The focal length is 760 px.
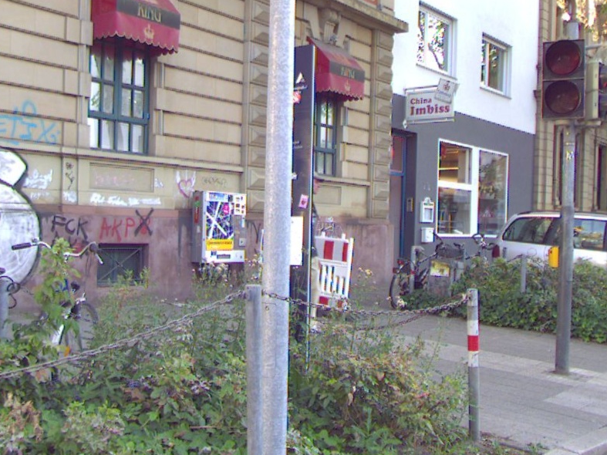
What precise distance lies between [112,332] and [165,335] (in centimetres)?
32

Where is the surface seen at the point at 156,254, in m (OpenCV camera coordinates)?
(-2.10, 0.37, 10.65)

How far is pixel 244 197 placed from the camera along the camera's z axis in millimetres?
12193

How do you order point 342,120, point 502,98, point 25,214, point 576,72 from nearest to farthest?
point 576,72
point 25,214
point 342,120
point 502,98

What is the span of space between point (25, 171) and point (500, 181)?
49.0 ft

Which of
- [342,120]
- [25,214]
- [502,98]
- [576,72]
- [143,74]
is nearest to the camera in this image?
[576,72]

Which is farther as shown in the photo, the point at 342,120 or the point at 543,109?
the point at 342,120

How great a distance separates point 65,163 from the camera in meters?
9.43

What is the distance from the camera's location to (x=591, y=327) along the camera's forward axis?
1000cm

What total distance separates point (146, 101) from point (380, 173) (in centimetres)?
627

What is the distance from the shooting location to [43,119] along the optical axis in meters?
9.15

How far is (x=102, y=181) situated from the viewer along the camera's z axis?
9.97 metres

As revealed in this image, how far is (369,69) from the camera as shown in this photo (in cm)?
1526

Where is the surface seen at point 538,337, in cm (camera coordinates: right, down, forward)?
(284, 129, 958)

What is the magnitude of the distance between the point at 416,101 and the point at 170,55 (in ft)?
22.6

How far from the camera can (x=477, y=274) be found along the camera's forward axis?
1164cm

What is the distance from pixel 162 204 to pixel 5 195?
253cm

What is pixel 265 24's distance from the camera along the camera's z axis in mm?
3702

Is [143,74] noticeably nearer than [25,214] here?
No

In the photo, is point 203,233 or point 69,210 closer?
point 69,210

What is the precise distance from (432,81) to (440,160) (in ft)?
19.4

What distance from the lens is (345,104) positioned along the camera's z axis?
14765 mm

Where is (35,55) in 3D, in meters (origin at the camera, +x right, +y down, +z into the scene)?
(-3.30, -2.02, 9.04)
